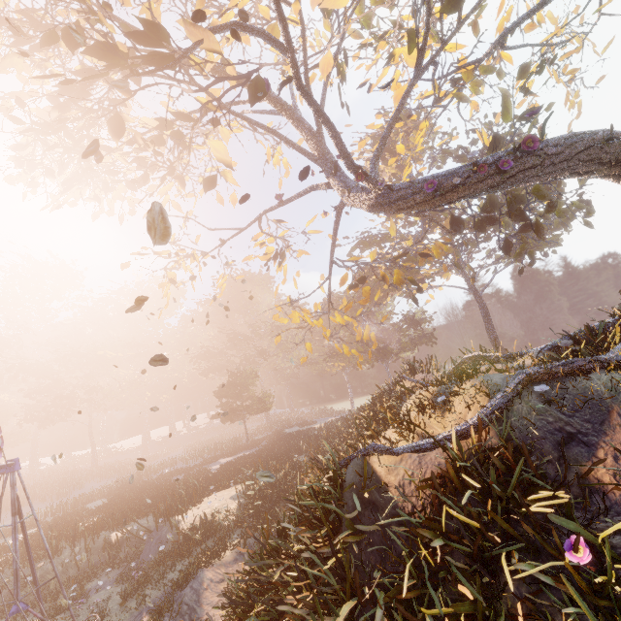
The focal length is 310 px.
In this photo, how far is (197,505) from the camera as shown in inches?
719

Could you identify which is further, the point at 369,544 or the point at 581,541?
the point at 369,544

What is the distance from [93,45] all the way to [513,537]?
43.0 feet

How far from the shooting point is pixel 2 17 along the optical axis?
34.5 ft

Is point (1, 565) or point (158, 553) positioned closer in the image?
point (158, 553)

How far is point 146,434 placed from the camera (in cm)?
6112

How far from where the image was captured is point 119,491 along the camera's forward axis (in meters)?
29.9

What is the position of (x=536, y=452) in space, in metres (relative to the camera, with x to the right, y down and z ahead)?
(3.60, 2.27, 4.96)

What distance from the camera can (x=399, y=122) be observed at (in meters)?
16.9

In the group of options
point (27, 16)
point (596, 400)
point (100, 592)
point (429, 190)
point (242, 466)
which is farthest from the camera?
point (242, 466)

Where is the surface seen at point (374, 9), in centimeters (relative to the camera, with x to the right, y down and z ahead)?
(229, -1086, 1120)

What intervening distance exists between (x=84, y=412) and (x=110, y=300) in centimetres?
2071

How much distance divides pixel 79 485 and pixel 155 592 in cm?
4271

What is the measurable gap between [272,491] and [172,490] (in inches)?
417

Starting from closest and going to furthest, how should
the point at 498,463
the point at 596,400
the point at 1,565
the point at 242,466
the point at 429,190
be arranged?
the point at 498,463, the point at 596,400, the point at 429,190, the point at 1,565, the point at 242,466

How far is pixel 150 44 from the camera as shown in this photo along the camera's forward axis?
7.89 meters

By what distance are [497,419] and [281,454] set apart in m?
21.9

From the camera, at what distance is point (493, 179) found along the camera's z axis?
8.02 meters

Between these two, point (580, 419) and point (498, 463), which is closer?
point (498, 463)

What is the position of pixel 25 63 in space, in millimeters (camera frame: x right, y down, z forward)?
(-13385, -11607, 14594)

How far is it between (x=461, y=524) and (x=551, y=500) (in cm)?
125

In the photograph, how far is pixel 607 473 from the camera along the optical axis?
4.89 meters

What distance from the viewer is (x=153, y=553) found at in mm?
14555
